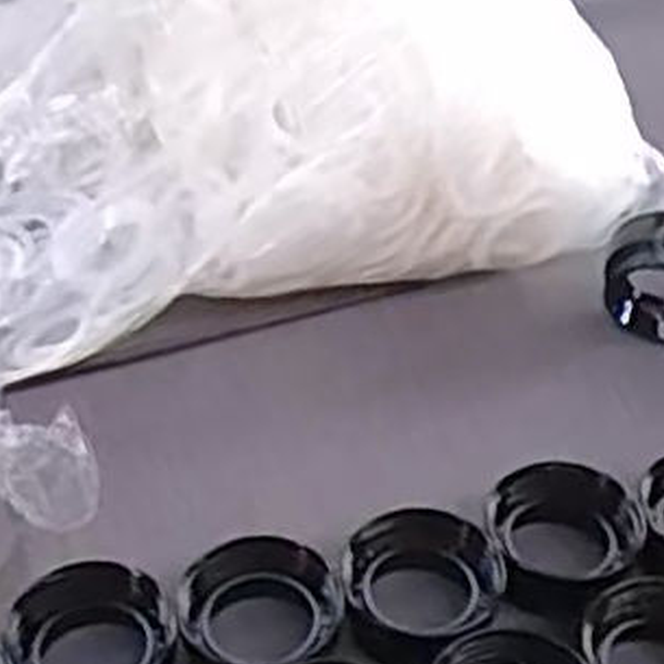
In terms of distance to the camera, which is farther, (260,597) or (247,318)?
(247,318)

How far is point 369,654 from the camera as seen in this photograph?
1.671 ft

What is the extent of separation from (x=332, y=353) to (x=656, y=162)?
0.633ft

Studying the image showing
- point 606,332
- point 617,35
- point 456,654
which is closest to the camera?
point 456,654

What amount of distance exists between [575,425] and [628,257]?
9.1 centimetres

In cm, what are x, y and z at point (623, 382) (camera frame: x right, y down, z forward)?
(14.6, 2.5, 65.1)

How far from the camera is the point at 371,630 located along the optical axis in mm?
513

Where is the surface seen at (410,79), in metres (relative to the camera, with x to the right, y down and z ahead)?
(0.036, -0.115, 0.620)

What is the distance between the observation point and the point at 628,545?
551mm

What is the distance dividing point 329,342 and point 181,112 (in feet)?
0.454

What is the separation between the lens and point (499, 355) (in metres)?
0.671

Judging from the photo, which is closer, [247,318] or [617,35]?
[247,318]

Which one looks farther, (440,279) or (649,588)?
(440,279)

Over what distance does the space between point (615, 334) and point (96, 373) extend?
268mm

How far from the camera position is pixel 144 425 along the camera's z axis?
0.632 meters

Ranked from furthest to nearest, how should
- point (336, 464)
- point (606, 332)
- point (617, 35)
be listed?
point (617, 35), point (606, 332), point (336, 464)

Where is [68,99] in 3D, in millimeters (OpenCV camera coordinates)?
(-124, -108, 629)

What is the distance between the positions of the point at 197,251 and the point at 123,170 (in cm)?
8.2

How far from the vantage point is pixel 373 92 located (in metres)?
0.613

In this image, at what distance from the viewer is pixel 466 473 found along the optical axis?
23.71 inches

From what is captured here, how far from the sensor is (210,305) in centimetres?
69.4

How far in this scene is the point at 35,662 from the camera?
20.57 inches

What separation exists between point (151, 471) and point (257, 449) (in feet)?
0.171
